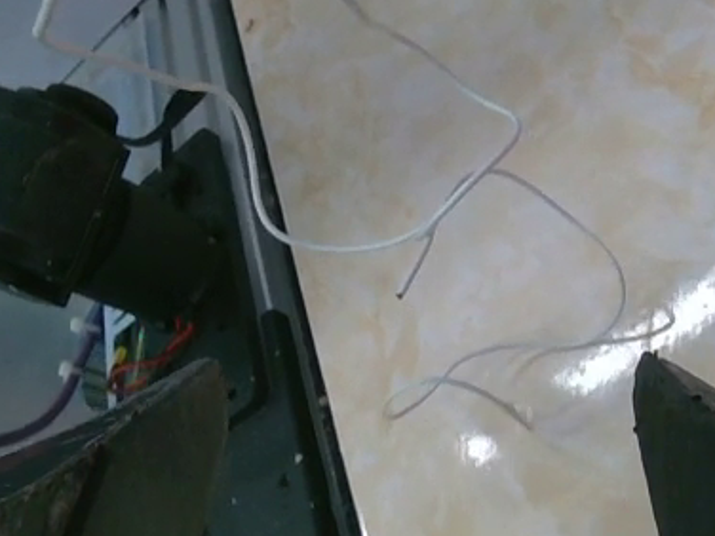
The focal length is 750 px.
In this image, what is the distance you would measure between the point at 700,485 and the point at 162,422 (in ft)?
0.27

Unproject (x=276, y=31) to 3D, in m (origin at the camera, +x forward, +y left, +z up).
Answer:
(0.481, 0.050, 0.149)

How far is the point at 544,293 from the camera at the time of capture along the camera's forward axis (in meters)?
0.28

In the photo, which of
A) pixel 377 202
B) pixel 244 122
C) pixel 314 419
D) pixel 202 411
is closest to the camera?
pixel 202 411

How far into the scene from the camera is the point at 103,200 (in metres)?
0.35

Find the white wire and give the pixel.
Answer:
[489,162]

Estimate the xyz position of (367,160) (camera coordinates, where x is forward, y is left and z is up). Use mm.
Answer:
(378, -6, 54)

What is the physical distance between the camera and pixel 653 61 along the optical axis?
0.29 meters

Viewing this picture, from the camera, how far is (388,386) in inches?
12.38

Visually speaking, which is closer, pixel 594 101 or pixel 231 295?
pixel 594 101

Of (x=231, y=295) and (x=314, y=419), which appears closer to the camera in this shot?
(x=314, y=419)

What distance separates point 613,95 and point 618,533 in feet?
0.56

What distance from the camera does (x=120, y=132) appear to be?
0.56 metres

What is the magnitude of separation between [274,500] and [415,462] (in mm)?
74

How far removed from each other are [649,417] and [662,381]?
1.1 centimetres

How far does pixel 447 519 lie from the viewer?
0.895 ft

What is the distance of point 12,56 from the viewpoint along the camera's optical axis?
647 millimetres

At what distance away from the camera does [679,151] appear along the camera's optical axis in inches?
10.41
